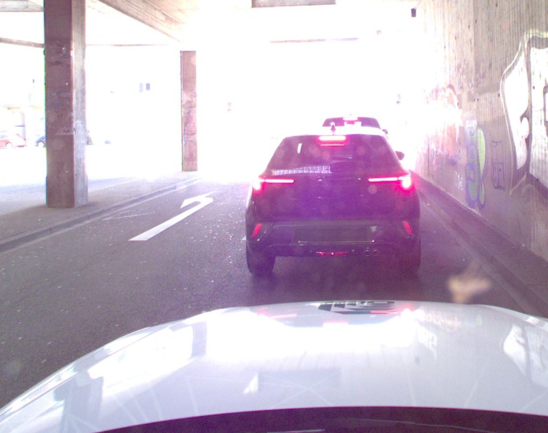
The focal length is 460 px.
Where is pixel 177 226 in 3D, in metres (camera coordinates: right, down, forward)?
(-1.42, 0.09, 7.77)

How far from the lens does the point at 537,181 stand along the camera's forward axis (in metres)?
4.60

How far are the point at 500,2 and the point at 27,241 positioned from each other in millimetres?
7121

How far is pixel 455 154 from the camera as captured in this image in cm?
852

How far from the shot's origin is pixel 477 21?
6.37 meters

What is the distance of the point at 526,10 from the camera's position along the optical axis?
4.53 meters

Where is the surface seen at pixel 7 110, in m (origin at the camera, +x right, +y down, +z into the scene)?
(-26.67, -11.23, 51.88)

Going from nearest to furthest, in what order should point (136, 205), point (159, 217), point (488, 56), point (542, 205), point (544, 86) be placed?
point (544, 86)
point (542, 205)
point (488, 56)
point (159, 217)
point (136, 205)

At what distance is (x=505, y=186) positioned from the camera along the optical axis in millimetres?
5664

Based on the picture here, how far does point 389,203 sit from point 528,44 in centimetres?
243

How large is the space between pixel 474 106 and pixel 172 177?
9.67 meters

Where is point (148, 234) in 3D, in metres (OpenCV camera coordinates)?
(-1.71, 0.19, 7.23)

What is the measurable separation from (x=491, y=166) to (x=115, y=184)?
10602 mm

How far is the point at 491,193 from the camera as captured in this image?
20.9 feet

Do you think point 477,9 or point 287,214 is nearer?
point 287,214

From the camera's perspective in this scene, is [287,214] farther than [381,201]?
Yes

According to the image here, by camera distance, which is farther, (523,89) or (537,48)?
(523,89)

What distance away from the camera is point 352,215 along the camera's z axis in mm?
4388

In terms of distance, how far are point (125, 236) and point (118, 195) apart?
3.94 meters

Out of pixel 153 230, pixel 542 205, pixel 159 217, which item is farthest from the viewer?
pixel 159 217

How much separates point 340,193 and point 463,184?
14.7 feet

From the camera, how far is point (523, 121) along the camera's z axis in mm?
4897

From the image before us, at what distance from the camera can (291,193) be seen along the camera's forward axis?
4.52m
